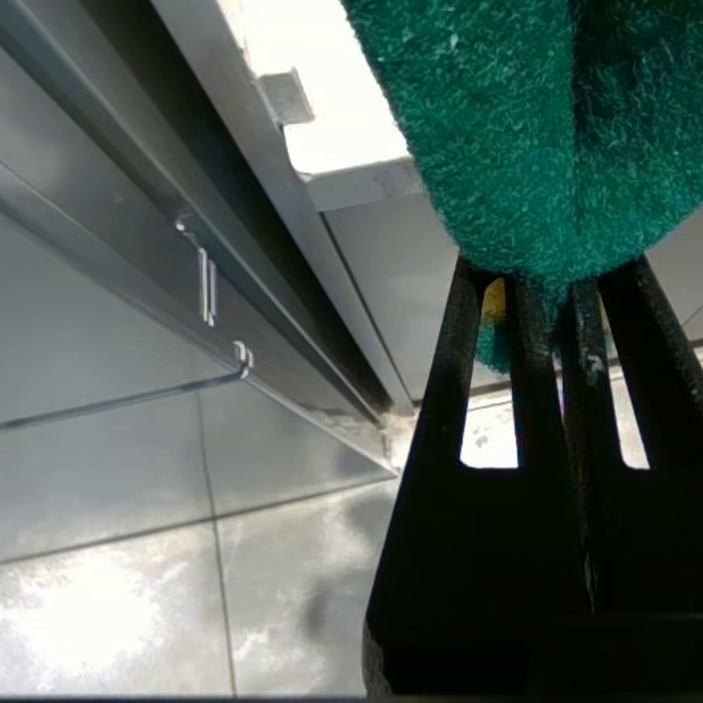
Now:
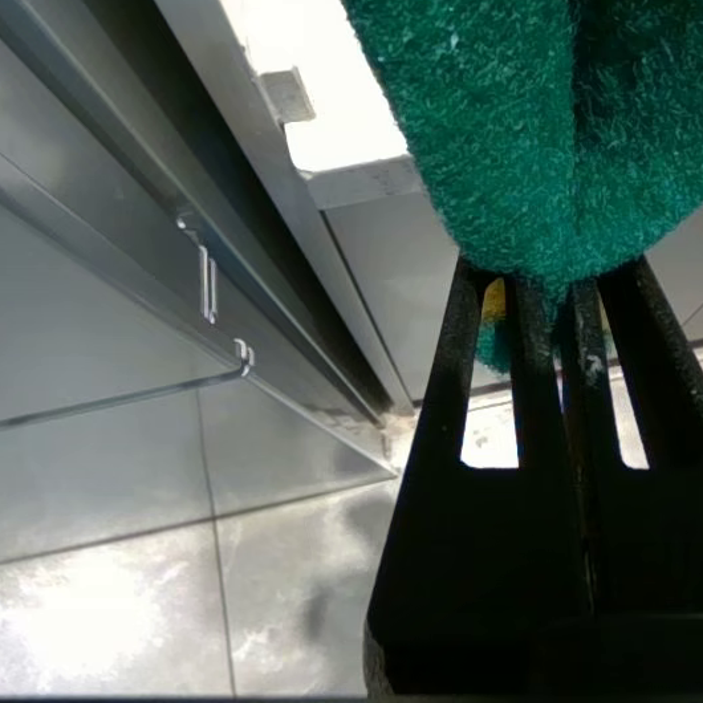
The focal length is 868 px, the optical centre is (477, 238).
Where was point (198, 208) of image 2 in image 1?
[197, 211]
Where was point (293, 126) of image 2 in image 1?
[292, 128]
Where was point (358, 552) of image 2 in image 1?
[358, 551]
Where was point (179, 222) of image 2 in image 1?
[178, 224]
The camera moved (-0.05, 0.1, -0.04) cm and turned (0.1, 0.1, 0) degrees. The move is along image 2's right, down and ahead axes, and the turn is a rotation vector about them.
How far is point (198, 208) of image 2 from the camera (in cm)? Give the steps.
Match in image 1: (197, 211)
Lens distortion: small
With the camera's turn undone = (197, 211) rotated by (-0.1, -0.1, 0) degrees = (195, 213)
Shift in y = 213 - 208 = 5 px, too small to triangulate
Depth by eye ≈ 35.8 cm
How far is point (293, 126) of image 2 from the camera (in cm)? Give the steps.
Match in image 1: (292, 128)
Lens distortion: small
With the camera's turn undone = (292, 128) rotated by (-0.1, -0.1, 0) degrees = (290, 129)
Shift in x = 290 - 293 = -3 px, too small to triangulate
Depth by eye ≈ 36.9 cm
